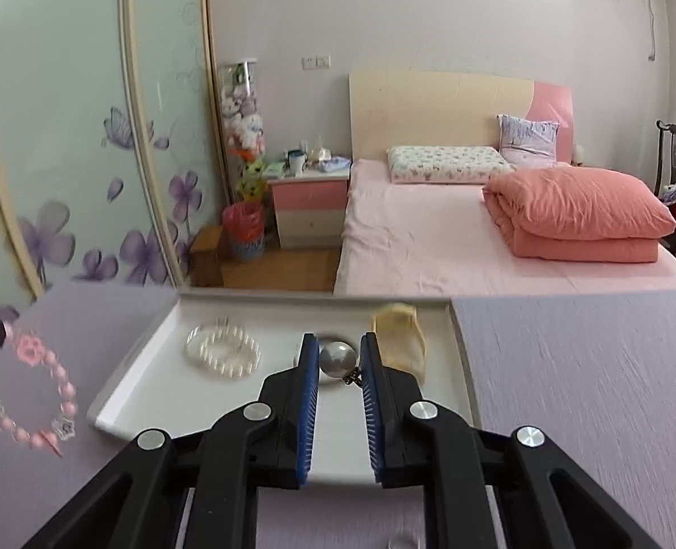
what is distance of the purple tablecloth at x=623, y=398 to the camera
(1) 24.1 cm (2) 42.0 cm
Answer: 1
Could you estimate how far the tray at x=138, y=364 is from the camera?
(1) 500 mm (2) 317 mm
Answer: 2
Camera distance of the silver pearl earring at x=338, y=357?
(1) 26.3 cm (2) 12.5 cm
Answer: 2
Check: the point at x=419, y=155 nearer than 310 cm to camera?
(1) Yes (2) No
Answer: 1
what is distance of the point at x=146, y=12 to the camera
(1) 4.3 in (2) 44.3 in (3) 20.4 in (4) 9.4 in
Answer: 2
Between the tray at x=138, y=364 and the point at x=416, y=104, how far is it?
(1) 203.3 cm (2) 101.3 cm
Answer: 1
